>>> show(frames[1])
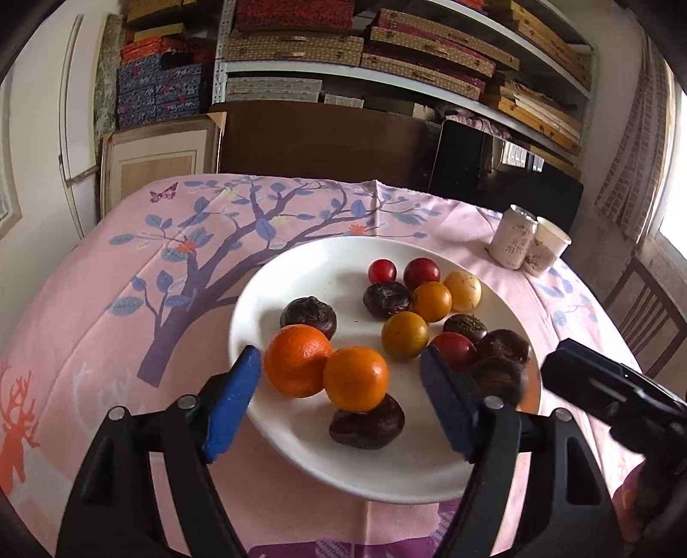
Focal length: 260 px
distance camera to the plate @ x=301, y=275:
241 mm
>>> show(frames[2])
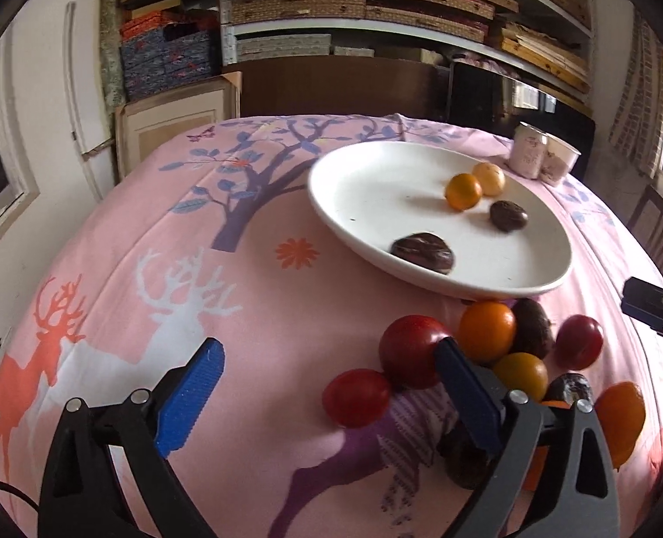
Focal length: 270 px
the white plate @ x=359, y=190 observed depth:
257 mm
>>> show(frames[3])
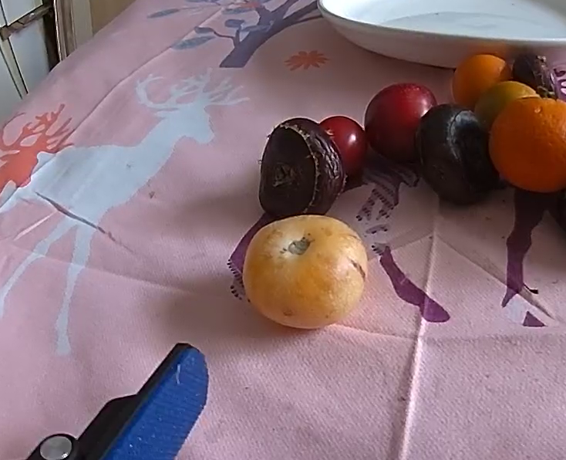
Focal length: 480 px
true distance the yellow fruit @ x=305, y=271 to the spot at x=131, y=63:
334 mm
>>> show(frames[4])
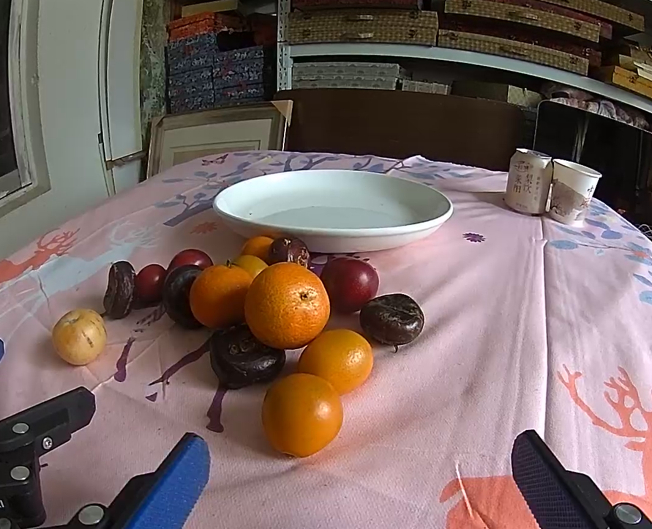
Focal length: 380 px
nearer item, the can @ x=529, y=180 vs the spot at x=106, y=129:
the can @ x=529, y=180
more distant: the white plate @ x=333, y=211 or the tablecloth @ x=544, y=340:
the white plate
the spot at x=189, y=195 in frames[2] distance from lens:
264 mm
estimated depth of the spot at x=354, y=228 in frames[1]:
368 mm
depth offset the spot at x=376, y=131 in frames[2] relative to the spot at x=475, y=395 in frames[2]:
348 mm
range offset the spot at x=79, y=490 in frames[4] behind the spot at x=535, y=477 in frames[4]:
55 mm
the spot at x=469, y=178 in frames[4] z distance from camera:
632 mm
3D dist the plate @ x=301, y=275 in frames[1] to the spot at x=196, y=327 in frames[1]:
105 mm
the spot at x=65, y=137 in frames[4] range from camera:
1141 mm
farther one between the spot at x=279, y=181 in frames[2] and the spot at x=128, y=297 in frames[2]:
the spot at x=279, y=181 in frames[2]
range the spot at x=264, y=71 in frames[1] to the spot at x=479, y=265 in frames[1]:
1063 mm
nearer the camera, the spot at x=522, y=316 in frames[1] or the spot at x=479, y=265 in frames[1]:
the spot at x=522, y=316 in frames[1]
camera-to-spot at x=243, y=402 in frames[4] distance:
192 mm
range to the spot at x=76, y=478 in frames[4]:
138 mm
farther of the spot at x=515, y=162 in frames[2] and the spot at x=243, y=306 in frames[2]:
the spot at x=515, y=162 in frames[2]
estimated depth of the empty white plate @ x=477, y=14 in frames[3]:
362 mm
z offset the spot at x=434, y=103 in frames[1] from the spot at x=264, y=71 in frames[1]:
186 mm
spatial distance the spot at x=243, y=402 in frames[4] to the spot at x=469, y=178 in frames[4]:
581 mm
